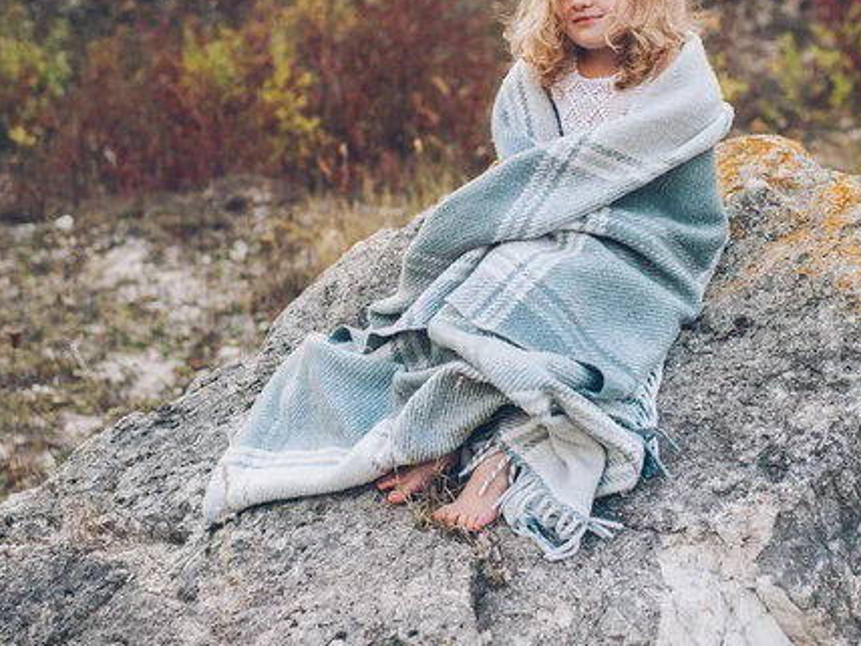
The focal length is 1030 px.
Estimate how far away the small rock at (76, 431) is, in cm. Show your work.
Edge pixels: (58, 424), (104, 424)
Physical size ≈ 18.5 cm
Size in pixels = 104 - 58 = 46 px
Depth = focal length * physical size / size in pixels = 1030 * 18.5 / 46 = 414.2 cm
